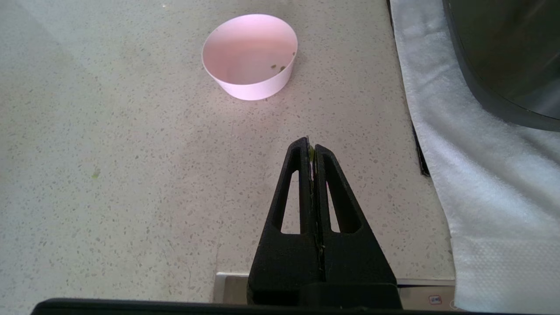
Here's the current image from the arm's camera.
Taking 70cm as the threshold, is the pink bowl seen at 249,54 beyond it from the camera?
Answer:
no
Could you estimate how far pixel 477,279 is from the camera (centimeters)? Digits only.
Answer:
26.3
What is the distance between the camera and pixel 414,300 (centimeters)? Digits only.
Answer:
26.2
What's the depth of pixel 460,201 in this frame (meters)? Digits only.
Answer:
0.286
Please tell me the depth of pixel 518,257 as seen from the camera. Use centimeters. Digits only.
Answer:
26.4
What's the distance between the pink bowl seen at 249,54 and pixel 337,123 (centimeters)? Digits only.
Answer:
15.4
